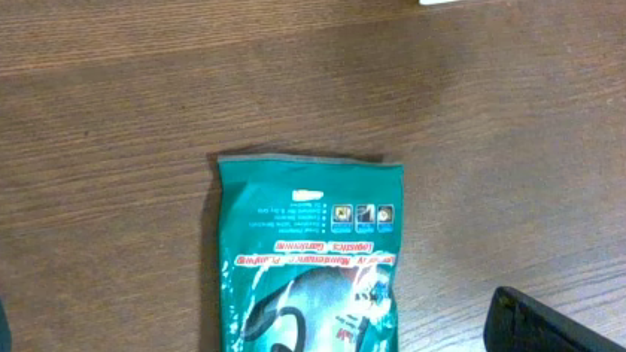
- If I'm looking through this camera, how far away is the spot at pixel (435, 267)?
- Estimated at 40.1 centimeters.
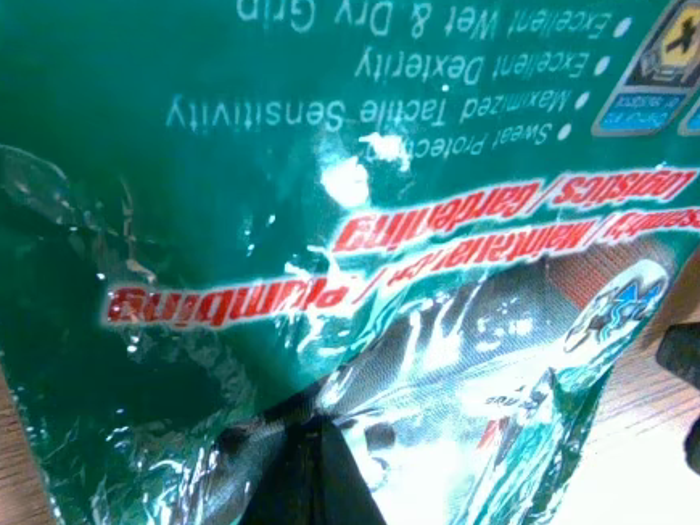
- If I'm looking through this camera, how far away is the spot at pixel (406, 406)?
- Estimated at 10.0 centimeters.
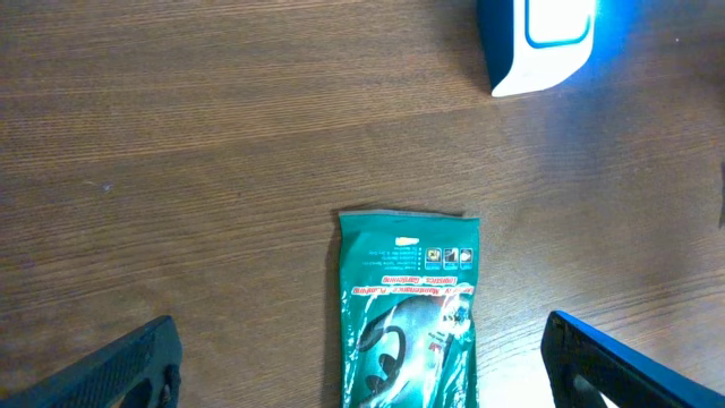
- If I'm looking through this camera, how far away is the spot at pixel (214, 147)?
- Estimated at 32.4 centimeters.
